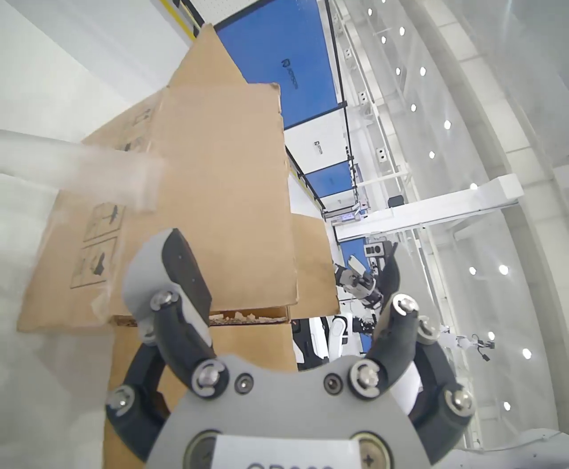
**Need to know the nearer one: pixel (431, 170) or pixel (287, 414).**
pixel (287, 414)

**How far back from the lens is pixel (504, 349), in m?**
4.80

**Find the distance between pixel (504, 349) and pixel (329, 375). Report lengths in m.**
7.70

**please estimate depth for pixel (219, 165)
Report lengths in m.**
0.17

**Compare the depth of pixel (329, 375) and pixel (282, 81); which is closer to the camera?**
pixel (329, 375)

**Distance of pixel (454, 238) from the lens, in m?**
5.69

